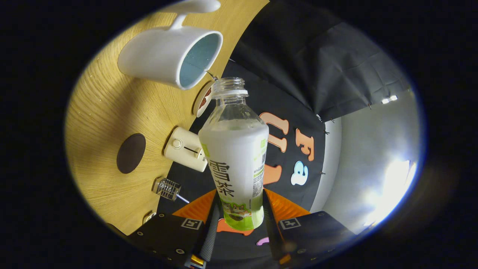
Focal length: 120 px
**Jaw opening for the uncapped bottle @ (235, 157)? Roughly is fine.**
5 centimeters

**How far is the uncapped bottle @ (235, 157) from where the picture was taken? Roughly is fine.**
8 centimeters

